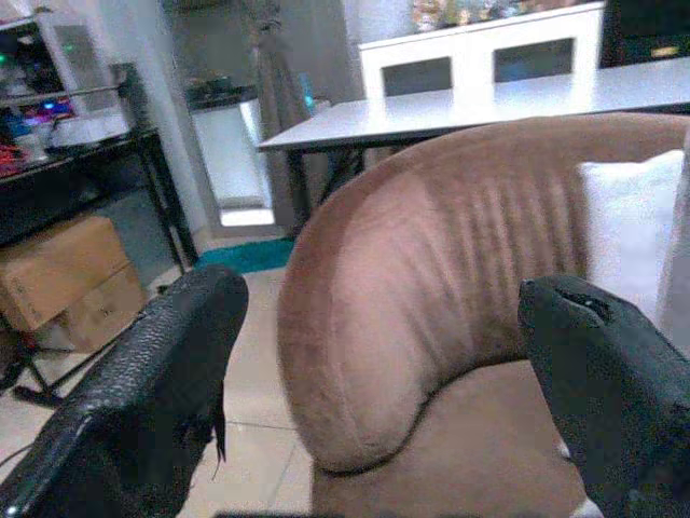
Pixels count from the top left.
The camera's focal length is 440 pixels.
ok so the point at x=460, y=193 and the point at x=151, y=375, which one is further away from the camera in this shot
The point at x=460, y=193

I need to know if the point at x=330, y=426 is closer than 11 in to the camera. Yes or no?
No

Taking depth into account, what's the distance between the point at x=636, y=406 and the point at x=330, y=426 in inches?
About 20.5 in

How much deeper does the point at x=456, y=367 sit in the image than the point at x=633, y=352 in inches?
About 26.0 in

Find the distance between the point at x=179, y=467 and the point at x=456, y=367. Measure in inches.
About 27.7 in

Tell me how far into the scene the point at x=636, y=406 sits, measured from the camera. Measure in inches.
About 2.5 in

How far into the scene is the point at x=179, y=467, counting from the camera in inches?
About 2.7 in

